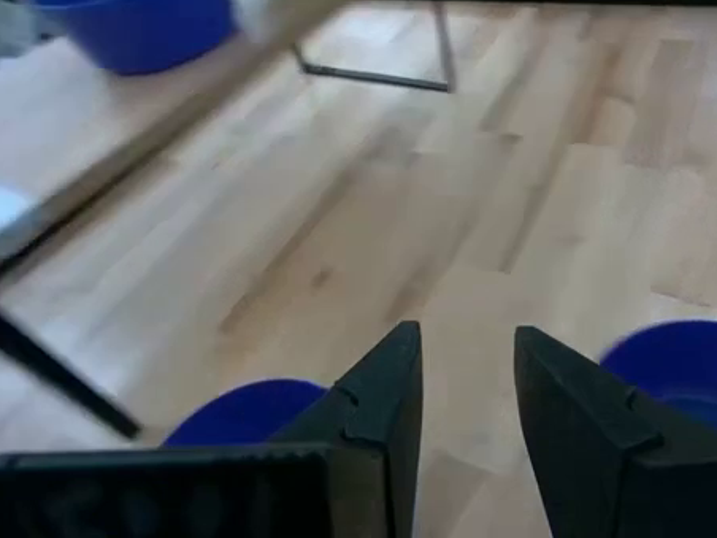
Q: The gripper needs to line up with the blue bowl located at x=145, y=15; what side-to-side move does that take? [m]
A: 0.163 left
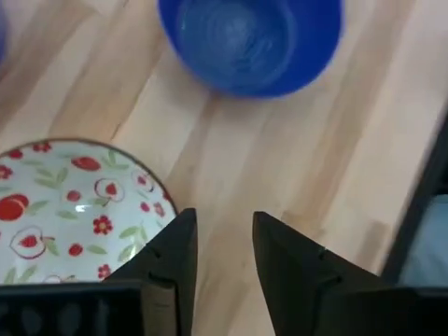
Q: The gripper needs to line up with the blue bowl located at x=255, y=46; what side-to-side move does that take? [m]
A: 0.031 right
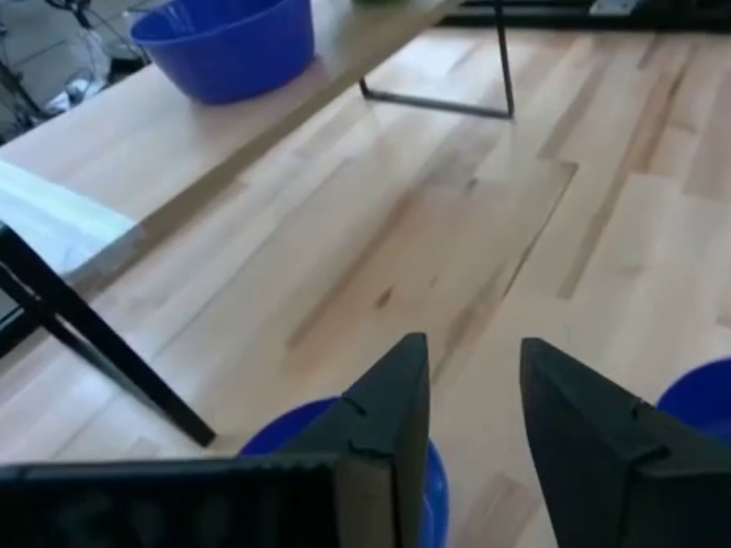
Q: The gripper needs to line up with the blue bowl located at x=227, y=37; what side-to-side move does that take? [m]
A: 0.127 left
